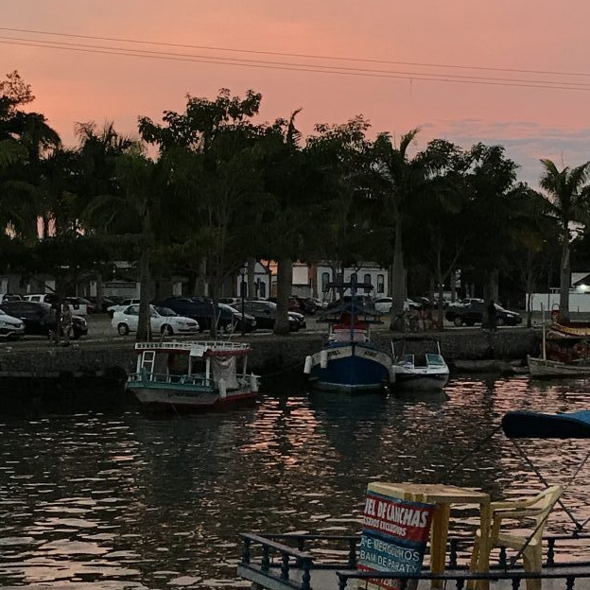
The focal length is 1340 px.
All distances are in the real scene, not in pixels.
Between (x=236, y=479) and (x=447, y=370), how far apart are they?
1188 inches

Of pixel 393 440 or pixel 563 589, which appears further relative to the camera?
pixel 393 440

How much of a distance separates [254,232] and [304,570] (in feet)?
189

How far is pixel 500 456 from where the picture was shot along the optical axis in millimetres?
40913

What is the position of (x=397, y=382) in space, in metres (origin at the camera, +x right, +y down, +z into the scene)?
(4.87, 4.16, 63.58)

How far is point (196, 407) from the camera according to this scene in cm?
5224

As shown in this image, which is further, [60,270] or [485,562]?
[60,270]

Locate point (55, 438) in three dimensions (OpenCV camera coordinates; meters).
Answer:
(-7.86, 4.70, 43.66)

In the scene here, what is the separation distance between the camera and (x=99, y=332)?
7714cm

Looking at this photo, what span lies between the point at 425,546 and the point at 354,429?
3697 cm

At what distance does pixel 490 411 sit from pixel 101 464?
2171cm

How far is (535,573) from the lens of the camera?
1106 cm

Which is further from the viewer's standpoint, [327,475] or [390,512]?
[327,475]

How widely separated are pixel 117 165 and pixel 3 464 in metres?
31.2

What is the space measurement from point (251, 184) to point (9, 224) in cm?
1355

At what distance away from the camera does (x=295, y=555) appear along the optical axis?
1150 cm

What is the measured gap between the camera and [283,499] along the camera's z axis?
3237 cm

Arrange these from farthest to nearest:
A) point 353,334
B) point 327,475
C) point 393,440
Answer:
point 353,334
point 393,440
point 327,475

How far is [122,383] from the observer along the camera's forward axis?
191 feet

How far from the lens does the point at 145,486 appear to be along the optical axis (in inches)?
1349

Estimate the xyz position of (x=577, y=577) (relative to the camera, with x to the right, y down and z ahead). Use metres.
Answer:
(2.43, 2.43, 11.54)

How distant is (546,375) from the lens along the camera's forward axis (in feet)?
232

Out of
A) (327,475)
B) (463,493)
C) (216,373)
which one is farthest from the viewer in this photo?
(216,373)
